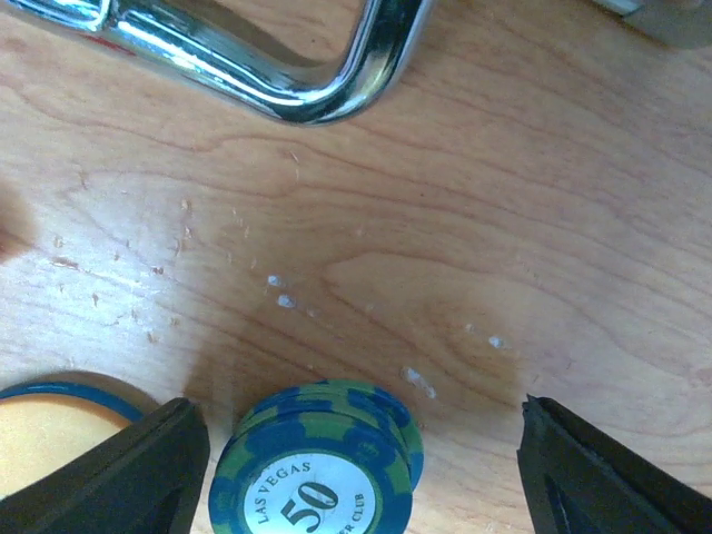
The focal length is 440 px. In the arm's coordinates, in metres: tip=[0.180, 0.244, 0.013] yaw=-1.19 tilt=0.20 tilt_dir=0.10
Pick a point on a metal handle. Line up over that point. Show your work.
Metal handle: pixel (204, 43)
Where the gripper would land: (361, 420)
Offset right in the picture ~ -0.026 m
Offset up in the picture ~ 0.074 m
Picture right, in the arm's axes = (cos(yaw), sin(yaw)) = (cos(-1.19), sin(-1.19)) = (0.372, -0.928)
Picture up, in the arm's axes = (-sin(yaw), cos(yaw)) = (0.928, 0.372)
Move = offset right * picture right + offset up * picture up = -0.026 * (0.372, -0.928) + 0.074 * (0.928, 0.372) = (0.059, 0.052) m
New position = tip + move = (0.180, 0.244) + (0.059, 0.052) = (0.239, 0.296) m
Distance to move = sqrt(0.059**2 + 0.052**2) = 0.079 m
Lined up before moving (within 0.02 m)? 0.079 >= 0.02, so no
